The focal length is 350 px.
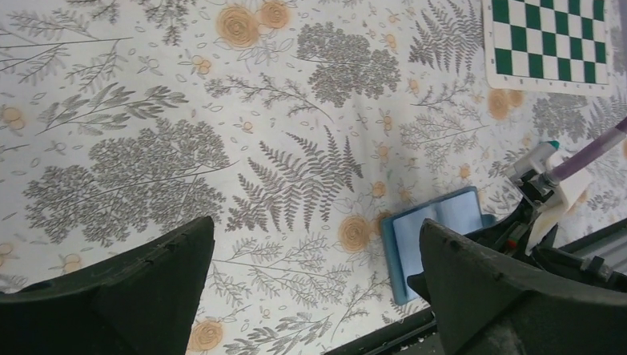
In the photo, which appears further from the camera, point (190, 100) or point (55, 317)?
point (190, 100)

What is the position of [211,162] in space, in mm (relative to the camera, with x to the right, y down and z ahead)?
(-91, -14, 311)

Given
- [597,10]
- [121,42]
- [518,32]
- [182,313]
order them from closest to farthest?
[182,313] → [121,42] → [518,32] → [597,10]

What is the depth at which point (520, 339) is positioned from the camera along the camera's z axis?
72 mm

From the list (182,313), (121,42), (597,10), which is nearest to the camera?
(182,313)

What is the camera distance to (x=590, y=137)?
1.888 ft

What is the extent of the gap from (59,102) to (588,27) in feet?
2.503

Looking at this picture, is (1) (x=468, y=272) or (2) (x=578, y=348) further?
(1) (x=468, y=272)

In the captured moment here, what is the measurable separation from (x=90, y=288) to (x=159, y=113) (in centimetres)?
25.0

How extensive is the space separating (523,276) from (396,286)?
0.324 meters

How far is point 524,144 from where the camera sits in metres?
0.500

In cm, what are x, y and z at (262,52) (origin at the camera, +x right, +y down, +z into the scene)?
(-4.9, -12.1, 33.4)

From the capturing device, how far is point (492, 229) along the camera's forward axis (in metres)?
0.335

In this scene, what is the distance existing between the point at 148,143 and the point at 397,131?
262 mm

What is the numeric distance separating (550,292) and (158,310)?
99mm

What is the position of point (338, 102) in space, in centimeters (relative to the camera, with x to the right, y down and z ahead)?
(2.7, -7.9, 36.8)

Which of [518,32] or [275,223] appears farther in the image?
[518,32]

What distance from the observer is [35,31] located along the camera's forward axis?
0.260 m

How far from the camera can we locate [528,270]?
0.287 feet

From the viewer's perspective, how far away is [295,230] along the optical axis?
343 mm

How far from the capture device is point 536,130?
513 mm

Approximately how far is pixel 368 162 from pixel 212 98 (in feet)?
0.578

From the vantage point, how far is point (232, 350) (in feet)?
1.032
